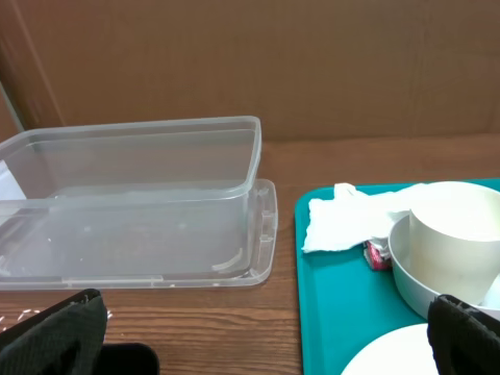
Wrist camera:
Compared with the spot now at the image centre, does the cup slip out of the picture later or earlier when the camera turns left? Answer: Earlier
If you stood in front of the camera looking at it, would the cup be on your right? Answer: No
